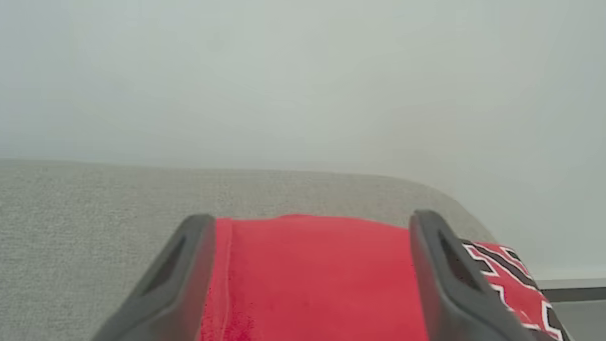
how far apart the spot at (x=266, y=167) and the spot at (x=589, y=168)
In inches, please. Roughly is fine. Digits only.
17
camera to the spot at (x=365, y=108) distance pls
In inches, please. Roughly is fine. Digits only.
21
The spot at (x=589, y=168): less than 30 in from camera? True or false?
True.
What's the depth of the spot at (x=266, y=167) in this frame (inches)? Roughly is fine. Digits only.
22
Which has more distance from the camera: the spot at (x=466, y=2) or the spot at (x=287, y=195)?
spot at (x=466, y=2)
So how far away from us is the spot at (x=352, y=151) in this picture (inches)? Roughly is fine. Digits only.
22
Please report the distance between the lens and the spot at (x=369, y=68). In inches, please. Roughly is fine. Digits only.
20
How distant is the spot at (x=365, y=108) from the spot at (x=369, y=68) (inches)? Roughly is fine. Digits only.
2
